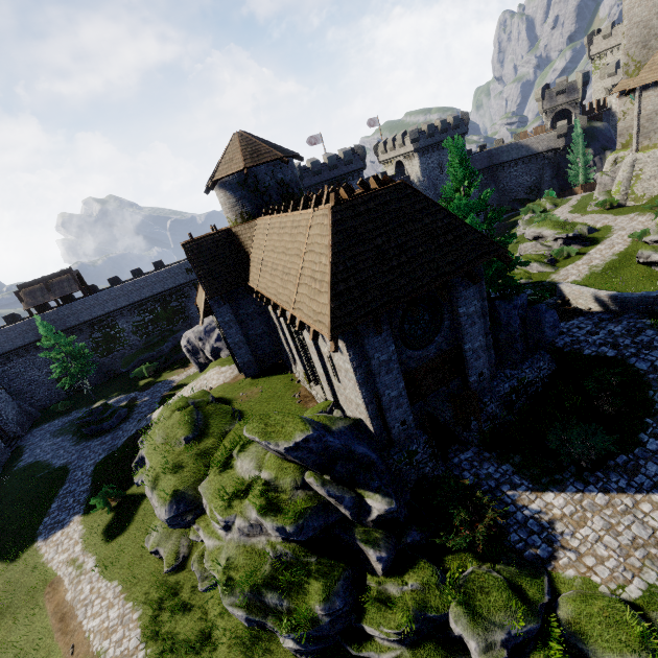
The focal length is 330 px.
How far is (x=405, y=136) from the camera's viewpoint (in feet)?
170

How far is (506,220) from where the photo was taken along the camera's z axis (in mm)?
53731

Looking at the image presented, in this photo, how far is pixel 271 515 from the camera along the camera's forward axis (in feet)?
35.8

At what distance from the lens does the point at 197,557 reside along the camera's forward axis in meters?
13.7

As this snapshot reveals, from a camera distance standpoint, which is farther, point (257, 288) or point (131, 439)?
point (131, 439)

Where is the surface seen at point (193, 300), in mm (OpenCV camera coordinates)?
(-18741, -3991, 46168)

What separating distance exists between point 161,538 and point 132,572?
188 cm

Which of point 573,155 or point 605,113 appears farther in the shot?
point 605,113

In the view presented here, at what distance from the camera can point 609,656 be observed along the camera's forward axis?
323 inches

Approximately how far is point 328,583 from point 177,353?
121ft

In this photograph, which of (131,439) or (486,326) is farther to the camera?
(131,439)

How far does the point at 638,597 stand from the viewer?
885 cm

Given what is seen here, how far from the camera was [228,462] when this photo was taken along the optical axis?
46.2 feet

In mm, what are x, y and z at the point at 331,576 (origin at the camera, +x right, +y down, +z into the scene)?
(75, 7641, 10371)

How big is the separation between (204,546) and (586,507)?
14.4 meters

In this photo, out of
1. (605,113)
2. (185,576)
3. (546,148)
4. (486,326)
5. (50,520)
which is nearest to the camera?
(486,326)

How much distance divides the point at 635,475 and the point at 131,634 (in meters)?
20.1

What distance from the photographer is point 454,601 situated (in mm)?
9383

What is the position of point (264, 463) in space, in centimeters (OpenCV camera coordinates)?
(-241, 501, 1251)

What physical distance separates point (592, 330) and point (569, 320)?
4.65 ft

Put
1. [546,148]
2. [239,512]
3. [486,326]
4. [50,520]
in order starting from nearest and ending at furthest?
[239,512] → [486,326] → [50,520] → [546,148]

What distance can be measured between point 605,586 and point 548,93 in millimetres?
68723

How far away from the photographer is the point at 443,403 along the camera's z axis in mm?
14882
